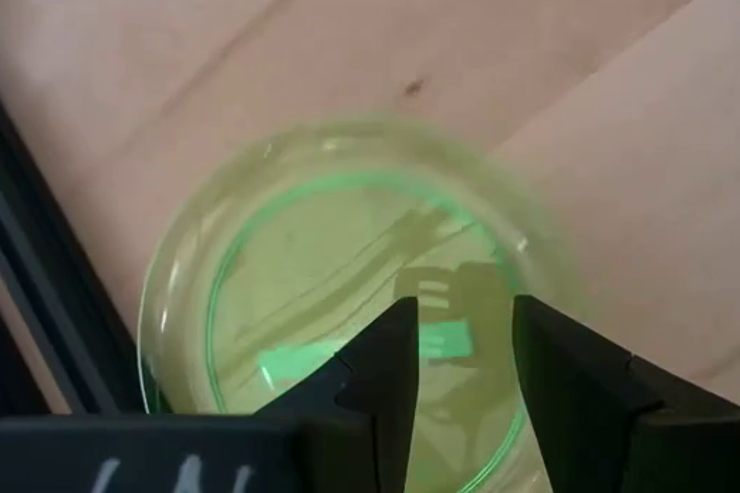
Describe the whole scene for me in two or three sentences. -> A translucent yellow-green round plate or dish sits on a pale wooden surface, with a bright green strip showing on it and shadows falling across it. The two black jaws of a gripper reach in from the bottom of the view. A dark, straight-edged structure runs along the left side.
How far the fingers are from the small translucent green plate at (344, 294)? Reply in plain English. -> The distance from the fingertips to the small translucent green plate at (344, 294) is 0.065 m.
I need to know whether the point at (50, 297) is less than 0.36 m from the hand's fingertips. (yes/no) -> Yes
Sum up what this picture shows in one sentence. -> A black two-fingered gripper is positioned over a see-through yellow-green round dish on a light wood surface.
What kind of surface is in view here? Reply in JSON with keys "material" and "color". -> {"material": "wood", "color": "light pinkish tan"}
